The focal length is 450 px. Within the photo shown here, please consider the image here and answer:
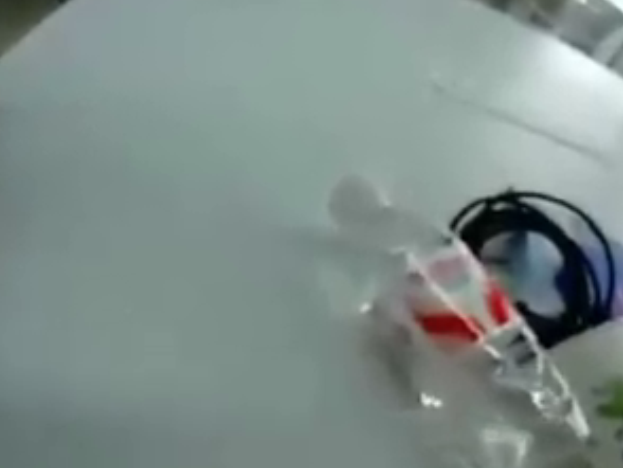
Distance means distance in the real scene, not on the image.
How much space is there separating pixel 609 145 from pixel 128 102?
60.3 centimetres

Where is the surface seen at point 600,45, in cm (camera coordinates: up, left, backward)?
(137.9, -178.5, -239.9)

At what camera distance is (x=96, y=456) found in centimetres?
15.8

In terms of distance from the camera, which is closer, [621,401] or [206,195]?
[621,401]

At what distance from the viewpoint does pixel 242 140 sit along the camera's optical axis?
31.2 centimetres

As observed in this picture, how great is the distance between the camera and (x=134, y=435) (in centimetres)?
16.8

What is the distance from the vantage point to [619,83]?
2.969ft

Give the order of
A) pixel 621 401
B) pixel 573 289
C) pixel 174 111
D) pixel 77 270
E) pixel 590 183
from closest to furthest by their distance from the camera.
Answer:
pixel 621 401, pixel 77 270, pixel 573 289, pixel 174 111, pixel 590 183

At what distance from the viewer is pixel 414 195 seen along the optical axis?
31.7 cm

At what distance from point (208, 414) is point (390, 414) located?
86 millimetres

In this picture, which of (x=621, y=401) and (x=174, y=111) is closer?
(x=621, y=401)

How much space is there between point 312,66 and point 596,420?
37.7 cm

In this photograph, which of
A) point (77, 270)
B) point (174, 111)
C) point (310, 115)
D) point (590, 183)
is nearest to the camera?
point (77, 270)

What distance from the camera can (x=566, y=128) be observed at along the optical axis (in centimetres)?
51.7

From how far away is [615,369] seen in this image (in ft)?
0.55

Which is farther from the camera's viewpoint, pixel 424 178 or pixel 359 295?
pixel 424 178

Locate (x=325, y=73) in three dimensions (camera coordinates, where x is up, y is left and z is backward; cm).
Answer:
(15.2, -0.5, -41.3)

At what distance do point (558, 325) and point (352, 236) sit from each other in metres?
0.14

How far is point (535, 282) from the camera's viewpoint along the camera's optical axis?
264 mm

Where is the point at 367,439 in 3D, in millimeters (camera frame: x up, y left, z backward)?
(-92, -22, -187)

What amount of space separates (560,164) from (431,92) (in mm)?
162

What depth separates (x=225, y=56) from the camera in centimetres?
39.3

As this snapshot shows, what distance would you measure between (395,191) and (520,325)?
155mm
